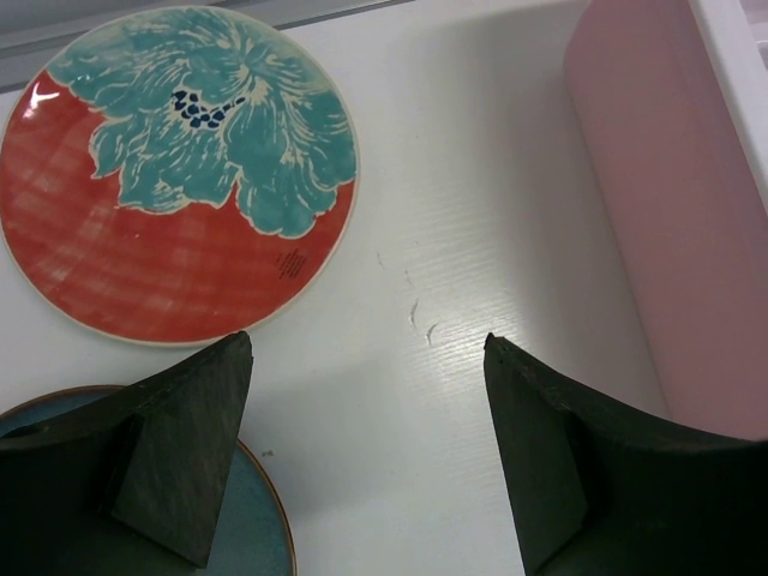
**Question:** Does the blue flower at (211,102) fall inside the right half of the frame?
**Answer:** no

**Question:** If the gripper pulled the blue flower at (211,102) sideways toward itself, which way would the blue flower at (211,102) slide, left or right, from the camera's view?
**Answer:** right

